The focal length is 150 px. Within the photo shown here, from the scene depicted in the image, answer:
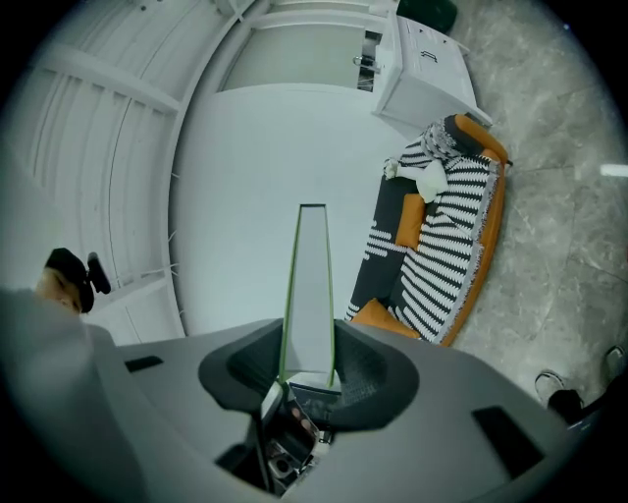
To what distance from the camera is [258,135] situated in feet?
3.365

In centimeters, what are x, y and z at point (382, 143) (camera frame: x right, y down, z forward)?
(53.5, -79.9, 93.8)

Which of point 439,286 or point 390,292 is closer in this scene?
point 439,286

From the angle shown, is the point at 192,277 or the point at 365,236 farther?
the point at 192,277

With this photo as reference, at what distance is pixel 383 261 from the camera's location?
105.3cm

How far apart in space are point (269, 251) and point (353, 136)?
3.782ft

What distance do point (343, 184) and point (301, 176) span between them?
1.073 ft

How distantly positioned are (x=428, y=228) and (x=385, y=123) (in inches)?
34.69

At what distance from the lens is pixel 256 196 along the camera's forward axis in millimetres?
1153

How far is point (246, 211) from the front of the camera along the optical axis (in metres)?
1.194

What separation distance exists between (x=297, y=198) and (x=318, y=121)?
65.0cm

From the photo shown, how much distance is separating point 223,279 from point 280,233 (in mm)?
815

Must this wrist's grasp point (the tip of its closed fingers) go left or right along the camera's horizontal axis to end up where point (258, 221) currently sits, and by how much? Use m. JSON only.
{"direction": "left", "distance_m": 0.445}

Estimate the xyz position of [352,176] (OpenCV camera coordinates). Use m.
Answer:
(0.303, -0.540, 1.029)

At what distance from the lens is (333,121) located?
0.940 metres

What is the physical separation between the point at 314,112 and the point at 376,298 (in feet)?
5.164

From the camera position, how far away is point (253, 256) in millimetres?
1282

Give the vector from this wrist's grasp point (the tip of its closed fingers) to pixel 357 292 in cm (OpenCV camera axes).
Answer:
(39.0, 31.7, 108.9)

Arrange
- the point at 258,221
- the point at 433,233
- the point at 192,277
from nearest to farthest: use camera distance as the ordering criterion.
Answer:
the point at 433,233, the point at 258,221, the point at 192,277

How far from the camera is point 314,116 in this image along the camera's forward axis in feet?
3.100

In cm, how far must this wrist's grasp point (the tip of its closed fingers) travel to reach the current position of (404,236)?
99.0

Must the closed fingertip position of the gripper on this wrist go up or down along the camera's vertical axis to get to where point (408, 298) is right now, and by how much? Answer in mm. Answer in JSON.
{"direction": "down", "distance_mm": 264}

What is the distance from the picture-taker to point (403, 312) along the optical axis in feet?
2.728

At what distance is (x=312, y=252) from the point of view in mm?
126

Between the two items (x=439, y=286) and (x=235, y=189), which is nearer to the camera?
(x=439, y=286)

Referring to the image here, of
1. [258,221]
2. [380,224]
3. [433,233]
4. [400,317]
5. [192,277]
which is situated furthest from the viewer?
[192,277]

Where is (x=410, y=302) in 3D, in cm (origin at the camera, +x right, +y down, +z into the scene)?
(61.1, 33.3, 79.6)
